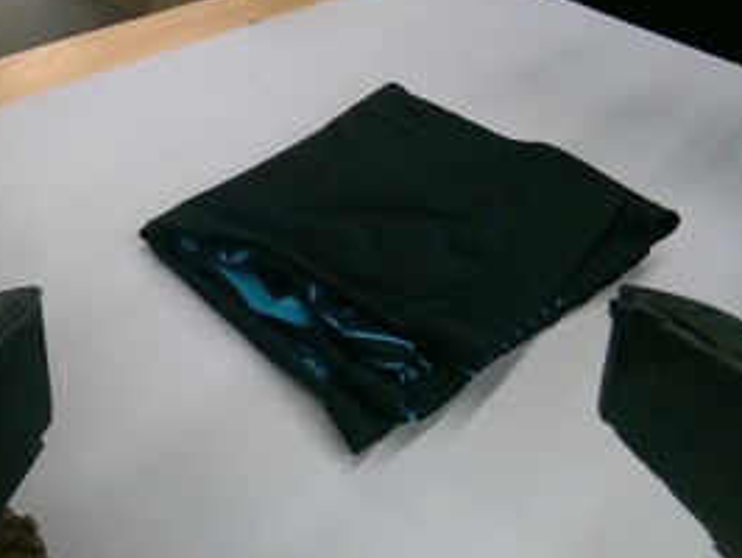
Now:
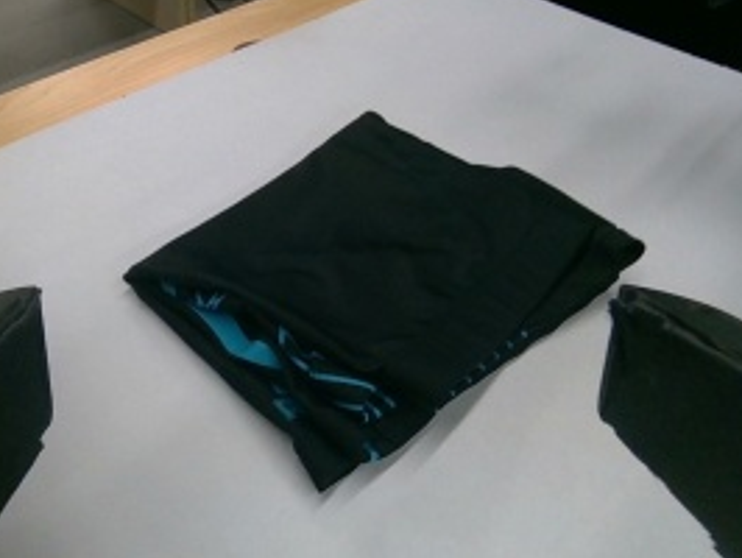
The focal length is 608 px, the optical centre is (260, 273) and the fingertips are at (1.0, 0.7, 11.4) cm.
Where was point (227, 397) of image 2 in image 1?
[251, 355]
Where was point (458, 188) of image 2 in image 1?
[487, 159]
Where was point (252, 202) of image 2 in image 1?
[275, 163]
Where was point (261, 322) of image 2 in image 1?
[291, 277]
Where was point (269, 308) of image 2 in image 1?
[300, 262]
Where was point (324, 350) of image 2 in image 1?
[359, 306]
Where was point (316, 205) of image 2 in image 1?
[340, 169]
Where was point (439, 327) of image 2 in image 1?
[476, 289]
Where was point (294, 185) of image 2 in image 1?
[317, 150]
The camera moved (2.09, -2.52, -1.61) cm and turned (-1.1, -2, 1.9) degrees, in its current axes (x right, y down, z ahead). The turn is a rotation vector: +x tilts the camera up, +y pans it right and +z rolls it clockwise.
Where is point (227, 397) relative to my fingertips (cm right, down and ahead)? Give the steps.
In image 1: (251, 355)
Lens distortion: small
Corrected for the turn = (251, 355) rotated by (1.1, 2, -1.9) degrees = (275, 343)
Parallax in y = 343 − 397 = -54 px
Pixels from centre = 343 − 273 = 70 px
Depth = (focal length × move down − pixels from centre × move ahead) ÷ parallax = (608 × (-2.52) − 70 × (-1.61)) ÷ (-54) = (-1532.16 − (-112.7)) ÷ (-54) = -1419.46 ÷ (-54) = 26.3 cm
Right of the camera = (x − centre x) × depth ÷ focal length = (227 − 260) × 26.3 ÷ 608 = -1.4 cm
Down from the camera = (y − centre y) × depth ÷ focal length = (397 − 273) × 26.3 ÷ 608 = 5.4 cm
Offset = (right, down, depth) − fingertips = (-1.4, 5.4, 26.3) − (1.0, 0.7, 11.4) = (-2.4, 4.7, 14.9) cm
Would the fingertips close on that exact spot? no
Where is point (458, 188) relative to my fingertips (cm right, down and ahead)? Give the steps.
In image 1: (487, 159)
Lens distortion: small
Corrected for the turn = (487, 159) rotated by (1.1, 2, -1.9) degrees = (508, 137)
Parallax in y = 137 − 188 = -51 px
Pixels from centre = 137 − 273 = -136 px
Depth = (focal length × move down − pixels from centre × move ahead) ÷ parallax = (608 × (-2.52) − (-136) × (-1.61)) ÷ (-51) = (-1532.16 − 218.96) ÷ (-51) = -1751.12 ÷ (-51) = 34.3 cm
Right of the camera = (x − centre x) × depth ÷ focal length = (458 − 260) × 34.3 ÷ 608 = 11.2 cm
Down from the camera = (y − centre y) × depth ÷ focal length = (188 − 273) × 34.3 ÷ 608 = -4.8 cm
Offset = (right, down, depth) − fingertips = (11.2, -4.8, 34.3) − (1.0, 0.7, 11.4) = (10.2, -5.5, 22.9) cm
Would the fingertips close on that exact spot? no
